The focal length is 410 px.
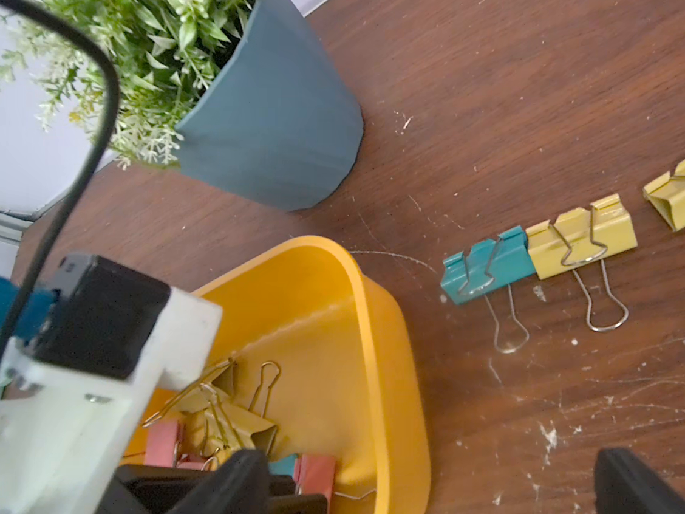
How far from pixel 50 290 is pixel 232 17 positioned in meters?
0.162

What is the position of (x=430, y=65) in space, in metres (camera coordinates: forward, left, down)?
(0.316, -0.072, -0.144)

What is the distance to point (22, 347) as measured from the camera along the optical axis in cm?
13.6

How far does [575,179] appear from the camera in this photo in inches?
8.54

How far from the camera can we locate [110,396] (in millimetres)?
138

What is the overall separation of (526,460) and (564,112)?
0.189m

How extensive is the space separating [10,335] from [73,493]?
0.145ft

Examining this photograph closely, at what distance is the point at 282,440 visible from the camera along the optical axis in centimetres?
28.2

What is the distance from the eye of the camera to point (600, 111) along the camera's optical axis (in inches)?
8.65

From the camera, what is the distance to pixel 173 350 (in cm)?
15.0

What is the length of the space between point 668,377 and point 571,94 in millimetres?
163

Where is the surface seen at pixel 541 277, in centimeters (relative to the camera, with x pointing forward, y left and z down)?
(20.4, -10.7, 1.0)

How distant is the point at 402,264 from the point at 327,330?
68 mm

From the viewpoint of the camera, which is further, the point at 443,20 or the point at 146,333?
the point at 443,20

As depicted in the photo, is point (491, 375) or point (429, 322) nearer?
point (491, 375)

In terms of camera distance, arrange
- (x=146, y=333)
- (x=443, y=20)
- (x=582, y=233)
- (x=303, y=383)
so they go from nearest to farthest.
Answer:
(x=146, y=333), (x=582, y=233), (x=303, y=383), (x=443, y=20)

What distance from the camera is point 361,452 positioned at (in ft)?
0.798

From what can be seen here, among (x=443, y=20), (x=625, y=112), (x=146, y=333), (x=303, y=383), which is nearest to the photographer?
(x=146, y=333)

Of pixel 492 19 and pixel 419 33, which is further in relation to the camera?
pixel 419 33

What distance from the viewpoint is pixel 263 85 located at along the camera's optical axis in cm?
24.0

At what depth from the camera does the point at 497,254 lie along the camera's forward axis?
21.4 cm

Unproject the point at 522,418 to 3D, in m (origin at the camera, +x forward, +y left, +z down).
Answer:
(0.197, -0.092, 0.076)

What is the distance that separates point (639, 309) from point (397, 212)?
16.1 centimetres
